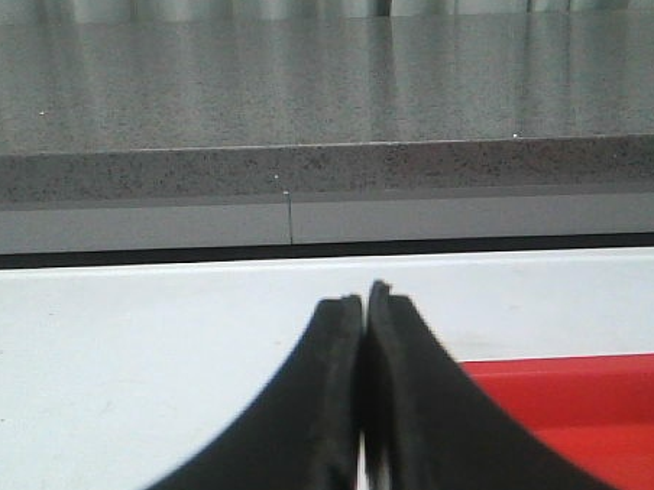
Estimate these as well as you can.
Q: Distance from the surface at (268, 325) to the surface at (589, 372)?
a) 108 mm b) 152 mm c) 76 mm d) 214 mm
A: d) 214 mm
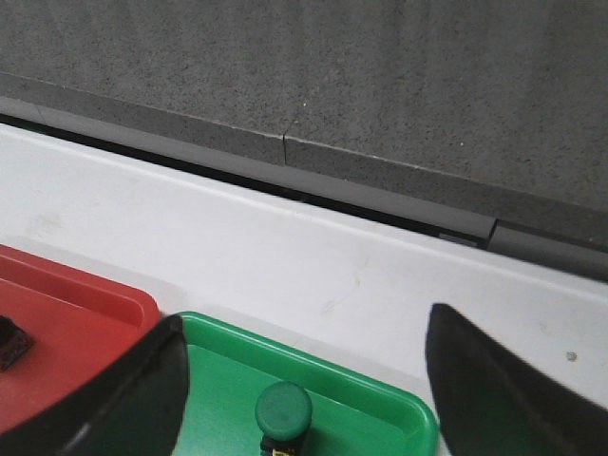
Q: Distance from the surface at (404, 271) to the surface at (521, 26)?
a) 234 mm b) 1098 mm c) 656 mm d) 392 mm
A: d) 392 mm
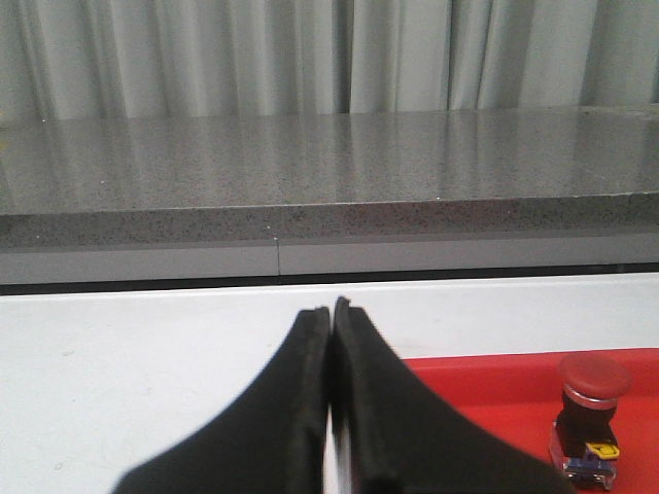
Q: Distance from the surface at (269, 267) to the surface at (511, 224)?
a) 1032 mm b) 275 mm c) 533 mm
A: b) 275 mm
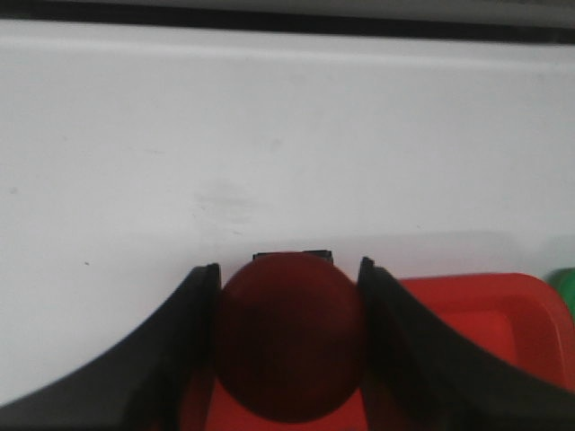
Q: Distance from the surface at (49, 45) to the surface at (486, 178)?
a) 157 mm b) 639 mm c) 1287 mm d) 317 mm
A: d) 317 mm
